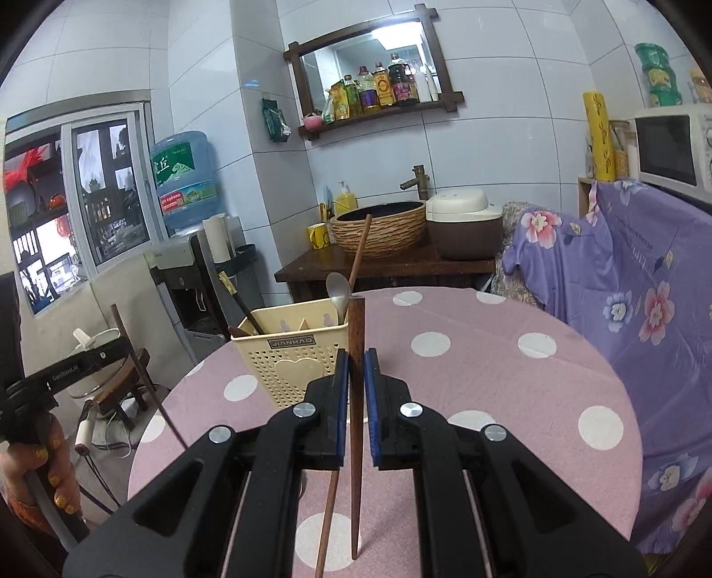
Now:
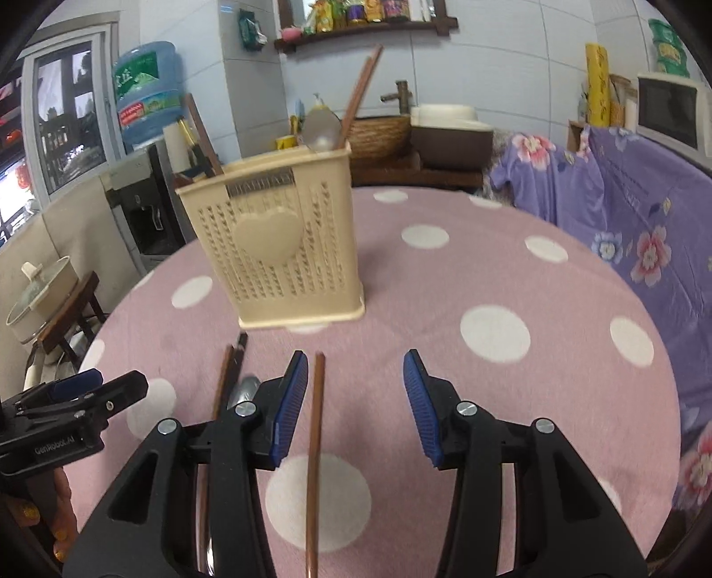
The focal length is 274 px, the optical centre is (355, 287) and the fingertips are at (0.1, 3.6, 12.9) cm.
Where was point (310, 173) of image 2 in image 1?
[325, 337]
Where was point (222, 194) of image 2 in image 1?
[265, 345]
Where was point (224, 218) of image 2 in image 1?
[267, 359]
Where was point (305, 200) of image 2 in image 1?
[323, 353]
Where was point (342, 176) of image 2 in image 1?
[347, 339]
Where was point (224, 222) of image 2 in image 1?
[268, 361]
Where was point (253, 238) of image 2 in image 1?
[289, 372]
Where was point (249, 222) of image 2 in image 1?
[286, 363]
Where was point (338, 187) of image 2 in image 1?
[345, 346]
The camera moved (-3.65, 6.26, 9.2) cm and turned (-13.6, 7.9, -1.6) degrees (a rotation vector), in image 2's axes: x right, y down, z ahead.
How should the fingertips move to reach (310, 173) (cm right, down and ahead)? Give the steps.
In image 1: (325, 337)
Lens distortion: too large to triangulate
Estimated depth ≈ 17.5 cm
Right of the camera ≈ -3.1 cm
Down from the camera ≈ -7.9 cm
Offset = (right, down, depth) − fingertips = (-3.1, -7.9, 17.5) − (0.1, 3.6, 12.9) = (-3.2, -11.5, 4.6) cm
Between the fingers? no
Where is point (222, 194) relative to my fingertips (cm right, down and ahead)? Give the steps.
In image 1: (265, 345)
Lens distortion: too large to triangulate
Estimated depth ≈ 17.8 cm
Right of the camera ≈ -9.9 cm
Down from the camera ≈ -6.9 cm
Offset = (right, down, depth) − fingertips = (-9.9, -6.9, 17.8) − (0.1, 3.6, 12.9) = (-10.0, -10.5, 4.9) cm
Between the fingers? no
